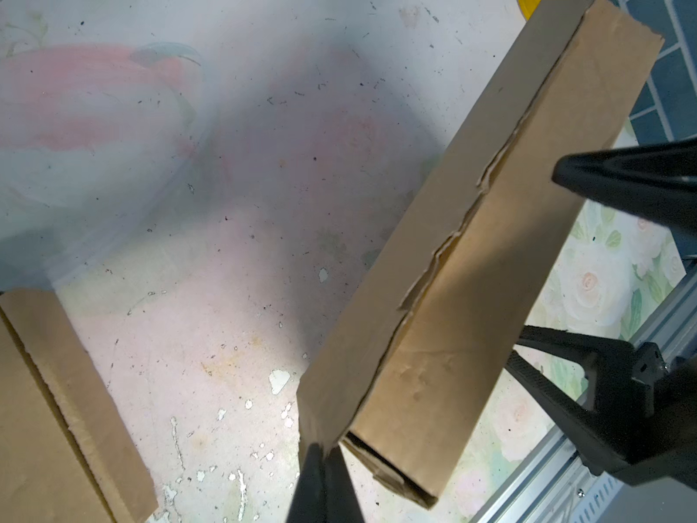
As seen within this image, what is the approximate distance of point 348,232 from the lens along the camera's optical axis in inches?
11.79

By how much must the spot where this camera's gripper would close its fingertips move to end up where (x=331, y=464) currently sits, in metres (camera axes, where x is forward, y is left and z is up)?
(-0.012, -0.005, 0.005)

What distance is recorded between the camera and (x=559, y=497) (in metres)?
0.37

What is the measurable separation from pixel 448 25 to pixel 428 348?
0.40m

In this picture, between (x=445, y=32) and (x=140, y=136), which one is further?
(x=445, y=32)

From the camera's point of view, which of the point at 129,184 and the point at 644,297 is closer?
the point at 129,184

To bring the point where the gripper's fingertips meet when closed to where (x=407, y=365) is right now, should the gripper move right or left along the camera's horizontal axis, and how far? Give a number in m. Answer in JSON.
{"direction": "right", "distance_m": 0.031}

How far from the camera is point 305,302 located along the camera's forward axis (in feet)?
0.90

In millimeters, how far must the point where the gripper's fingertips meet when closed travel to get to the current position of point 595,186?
122

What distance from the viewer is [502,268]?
0.13m

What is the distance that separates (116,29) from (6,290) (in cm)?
21.1

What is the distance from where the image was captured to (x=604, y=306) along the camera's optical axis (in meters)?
0.45

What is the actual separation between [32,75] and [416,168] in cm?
34.1

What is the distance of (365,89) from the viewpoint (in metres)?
0.33

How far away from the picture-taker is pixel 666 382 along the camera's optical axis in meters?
0.16

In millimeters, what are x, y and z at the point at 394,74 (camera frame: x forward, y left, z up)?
(343, -47, 189)

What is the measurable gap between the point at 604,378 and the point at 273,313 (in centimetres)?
22.6

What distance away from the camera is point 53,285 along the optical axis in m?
0.20

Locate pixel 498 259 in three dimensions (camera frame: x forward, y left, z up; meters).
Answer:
(0.126, -0.060, 0.000)

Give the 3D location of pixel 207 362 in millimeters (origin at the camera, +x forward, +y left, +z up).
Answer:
(234, 121, -81)

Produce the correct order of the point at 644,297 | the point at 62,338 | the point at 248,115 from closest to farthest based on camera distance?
1. the point at 62,338
2. the point at 248,115
3. the point at 644,297

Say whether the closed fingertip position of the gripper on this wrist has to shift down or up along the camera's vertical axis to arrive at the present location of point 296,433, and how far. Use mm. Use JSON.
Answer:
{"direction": "down", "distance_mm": 90}

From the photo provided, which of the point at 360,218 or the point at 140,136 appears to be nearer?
the point at 140,136

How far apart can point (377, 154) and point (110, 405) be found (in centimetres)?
31.8

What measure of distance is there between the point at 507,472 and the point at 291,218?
370 millimetres

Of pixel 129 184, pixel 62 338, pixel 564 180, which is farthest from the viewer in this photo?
pixel 129 184

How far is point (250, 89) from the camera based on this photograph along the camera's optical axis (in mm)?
277
